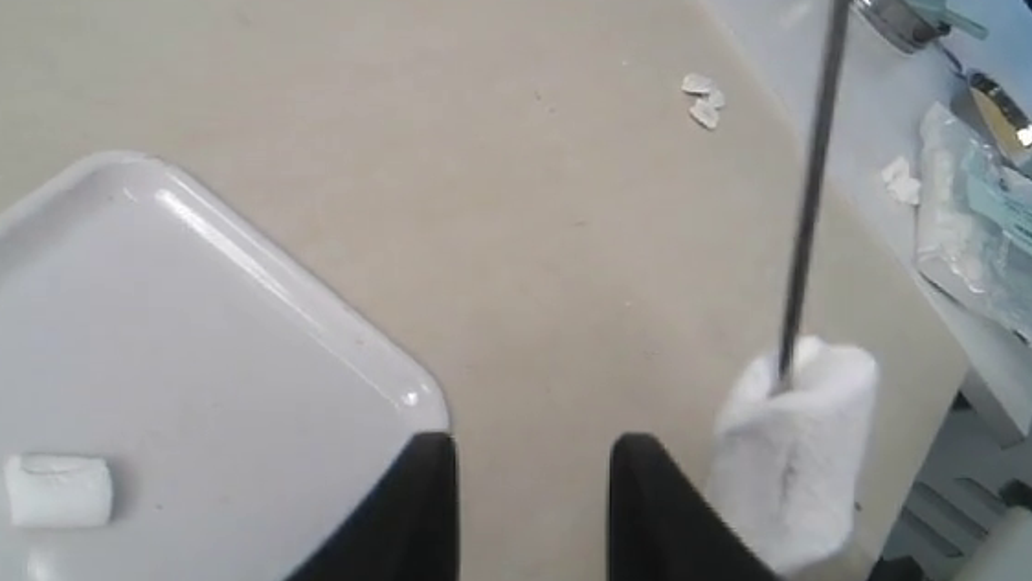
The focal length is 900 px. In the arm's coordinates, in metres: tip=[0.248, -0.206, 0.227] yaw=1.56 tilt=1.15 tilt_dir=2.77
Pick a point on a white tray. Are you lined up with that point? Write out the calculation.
White tray: at (123, 324)
Spot straight below the gripper: below the image
Gap right in the image ≈ -0.012 m
Gap up in the image ≈ 0.150 m
Image right, in the arm's axes = (cos(yaw), sin(yaw)) = (cos(1.56), sin(1.56)) = (0.011, 1.000)
Image up, in the arm's axes = (-sin(yaw), cos(yaw)) = (-1.000, 0.011)
Move = gap right * image right + gap up * image up = -0.012 * (0.011, 1.000) + 0.150 * (-1.000, 0.011) = (-0.150, -0.010) m
Goal = tip + move = (0.248, -0.206) + (-0.150, -0.010) = (0.098, -0.216) m
Length of the move = sqrt((-0.150)^2 + (-0.010)^2) = 0.150 m
Lined up (within 0.02 m)? 0.150 >= 0.02, so no
